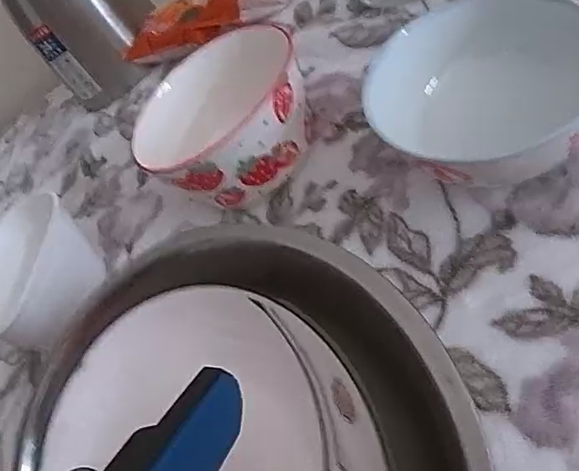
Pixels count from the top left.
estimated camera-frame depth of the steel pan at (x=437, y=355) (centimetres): 14.1
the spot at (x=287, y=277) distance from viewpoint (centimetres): 18.8
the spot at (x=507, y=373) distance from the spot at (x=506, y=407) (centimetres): 1.4
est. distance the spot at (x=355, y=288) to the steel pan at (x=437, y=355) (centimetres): 3.8
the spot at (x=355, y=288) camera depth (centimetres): 16.8
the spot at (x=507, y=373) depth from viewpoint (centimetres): 18.3
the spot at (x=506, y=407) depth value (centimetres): 17.7
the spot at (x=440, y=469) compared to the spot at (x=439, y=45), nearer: spot at (x=440, y=469)
